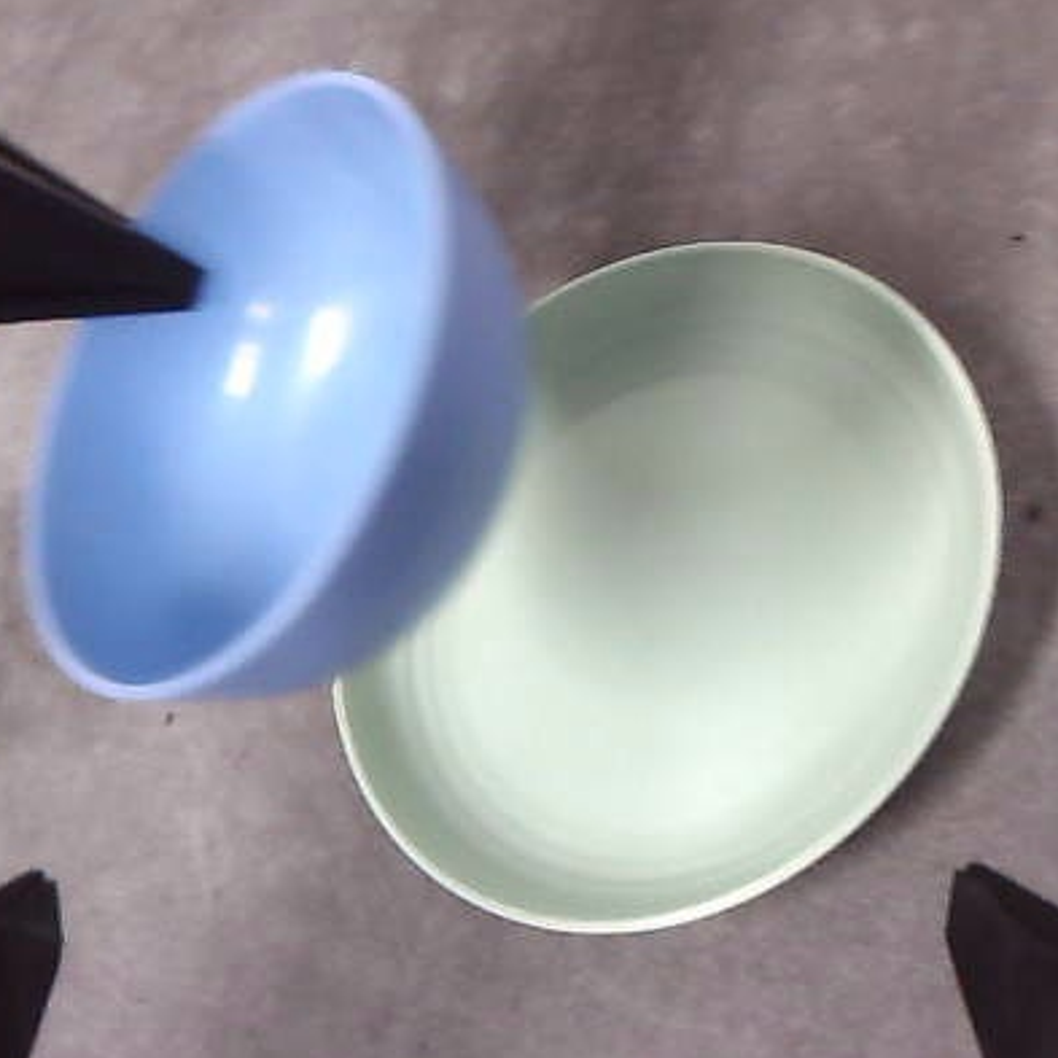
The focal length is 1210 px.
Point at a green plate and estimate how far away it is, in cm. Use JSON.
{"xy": [706, 633], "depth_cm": 33.3}
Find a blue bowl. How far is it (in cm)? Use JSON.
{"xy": [270, 477], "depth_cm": 33.2}
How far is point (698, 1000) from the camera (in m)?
0.306
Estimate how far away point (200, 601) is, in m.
0.315
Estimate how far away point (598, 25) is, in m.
0.445
